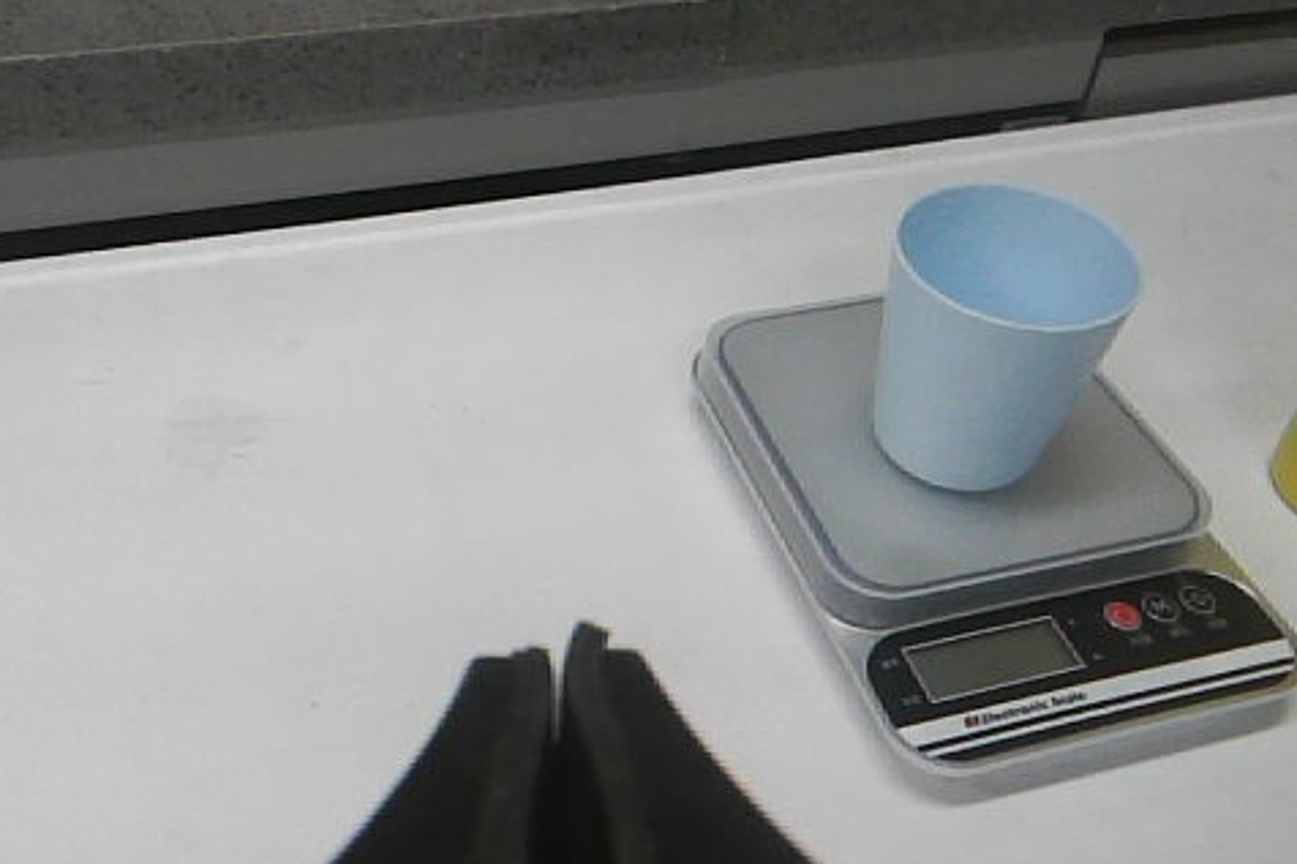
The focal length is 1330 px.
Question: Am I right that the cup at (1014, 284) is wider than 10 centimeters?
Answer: No.

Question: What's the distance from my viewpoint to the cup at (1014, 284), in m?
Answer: 0.458 meters from the camera.

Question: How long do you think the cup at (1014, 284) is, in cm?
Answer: It's 10.0 centimeters long.

